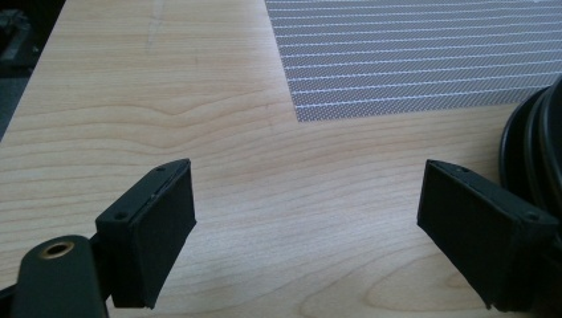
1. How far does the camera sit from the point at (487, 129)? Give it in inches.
7.2
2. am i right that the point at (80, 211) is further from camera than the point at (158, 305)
yes
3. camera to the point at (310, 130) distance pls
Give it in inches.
6.8
